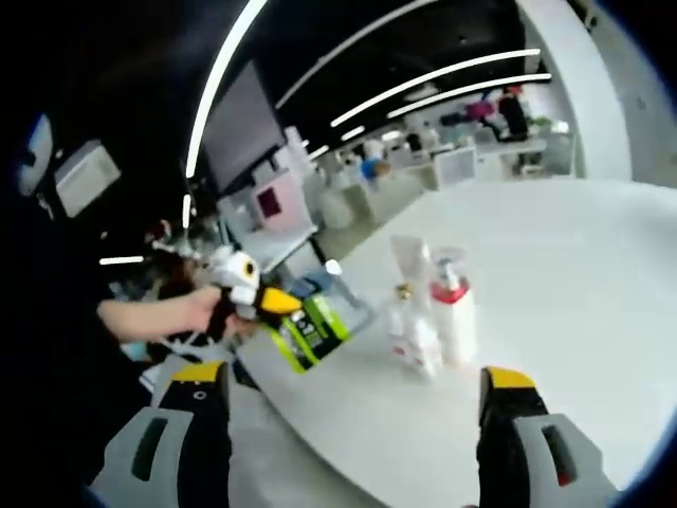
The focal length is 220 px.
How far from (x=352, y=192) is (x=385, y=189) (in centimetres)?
82.2

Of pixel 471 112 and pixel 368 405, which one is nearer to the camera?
pixel 368 405

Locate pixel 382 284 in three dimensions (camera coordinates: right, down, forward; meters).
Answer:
(0.074, 0.045, 0.545)

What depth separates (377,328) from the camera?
0.411m

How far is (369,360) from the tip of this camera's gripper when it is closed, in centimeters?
24.4

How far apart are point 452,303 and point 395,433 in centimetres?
17.6

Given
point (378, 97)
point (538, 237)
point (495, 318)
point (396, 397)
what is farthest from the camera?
point (378, 97)

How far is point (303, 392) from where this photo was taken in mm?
336

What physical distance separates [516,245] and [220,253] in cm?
61.8

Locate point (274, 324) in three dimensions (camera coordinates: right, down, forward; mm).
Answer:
(-97, 74, 264)

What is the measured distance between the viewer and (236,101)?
0.535 m

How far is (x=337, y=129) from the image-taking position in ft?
15.284

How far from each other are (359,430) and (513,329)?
10.40 inches

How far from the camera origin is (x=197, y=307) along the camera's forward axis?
0.963 ft

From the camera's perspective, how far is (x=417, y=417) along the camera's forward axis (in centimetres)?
22.6

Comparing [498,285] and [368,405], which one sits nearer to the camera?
[368,405]

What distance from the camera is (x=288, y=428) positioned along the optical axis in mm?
286

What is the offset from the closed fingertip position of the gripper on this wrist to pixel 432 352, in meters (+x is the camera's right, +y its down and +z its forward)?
(0.084, 0.048, 0.114)

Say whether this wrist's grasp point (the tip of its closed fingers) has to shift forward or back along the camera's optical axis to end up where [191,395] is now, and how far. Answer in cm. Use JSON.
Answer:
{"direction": "back", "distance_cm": 6.3}

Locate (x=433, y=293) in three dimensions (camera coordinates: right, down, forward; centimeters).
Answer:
(9.1, 3.2, 24.1)

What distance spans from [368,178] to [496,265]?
273.9 centimetres

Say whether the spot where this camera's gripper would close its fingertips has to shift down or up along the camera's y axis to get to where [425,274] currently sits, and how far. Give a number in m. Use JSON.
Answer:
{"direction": "up", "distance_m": 0.045}

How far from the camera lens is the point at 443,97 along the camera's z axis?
11.219 ft

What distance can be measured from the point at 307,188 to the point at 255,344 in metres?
3.833

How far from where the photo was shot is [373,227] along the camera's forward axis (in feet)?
10.893

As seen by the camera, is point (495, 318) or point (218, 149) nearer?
point (495, 318)

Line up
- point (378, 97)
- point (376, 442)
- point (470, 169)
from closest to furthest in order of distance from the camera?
point (376, 442), point (470, 169), point (378, 97)
